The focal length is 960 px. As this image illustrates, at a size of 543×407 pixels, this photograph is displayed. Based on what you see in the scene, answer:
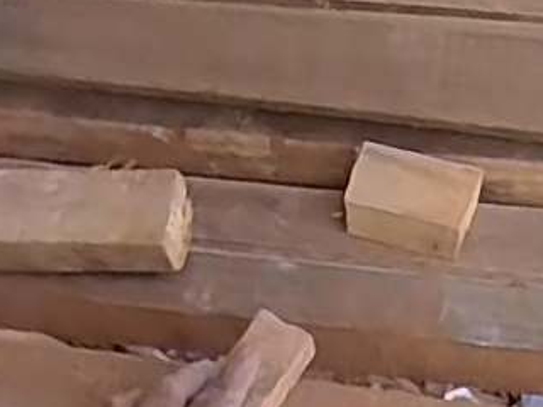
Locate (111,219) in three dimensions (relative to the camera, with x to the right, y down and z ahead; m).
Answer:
(-0.104, 0.011, 0.626)

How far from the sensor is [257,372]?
0.527 metres

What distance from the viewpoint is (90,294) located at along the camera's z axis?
2.153 ft

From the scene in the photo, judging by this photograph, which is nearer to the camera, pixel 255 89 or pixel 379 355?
pixel 379 355

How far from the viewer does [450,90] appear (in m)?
0.625

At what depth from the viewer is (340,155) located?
0.699 metres

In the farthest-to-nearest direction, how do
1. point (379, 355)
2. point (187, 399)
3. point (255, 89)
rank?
point (255, 89) > point (379, 355) > point (187, 399)

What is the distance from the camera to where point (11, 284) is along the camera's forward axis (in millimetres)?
654

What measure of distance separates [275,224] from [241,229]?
0.079 ft

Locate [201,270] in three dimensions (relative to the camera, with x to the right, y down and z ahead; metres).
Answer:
(-0.048, 0.046, 0.660)

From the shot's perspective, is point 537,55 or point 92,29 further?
point 92,29

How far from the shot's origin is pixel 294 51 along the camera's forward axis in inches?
25.47

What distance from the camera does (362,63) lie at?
639 millimetres

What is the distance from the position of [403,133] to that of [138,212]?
0.202 m

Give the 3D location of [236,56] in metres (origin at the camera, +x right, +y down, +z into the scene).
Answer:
(-0.023, -0.099, 0.656)

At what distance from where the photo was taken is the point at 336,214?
668 millimetres

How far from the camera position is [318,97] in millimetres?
651

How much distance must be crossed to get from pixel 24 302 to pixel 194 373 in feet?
0.589

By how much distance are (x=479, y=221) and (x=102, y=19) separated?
0.299 metres

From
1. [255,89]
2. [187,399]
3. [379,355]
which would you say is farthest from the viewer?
[255,89]

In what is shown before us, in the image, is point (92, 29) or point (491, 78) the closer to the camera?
point (491, 78)

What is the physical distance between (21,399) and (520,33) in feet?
1.267

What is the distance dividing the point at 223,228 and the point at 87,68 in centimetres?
14.4
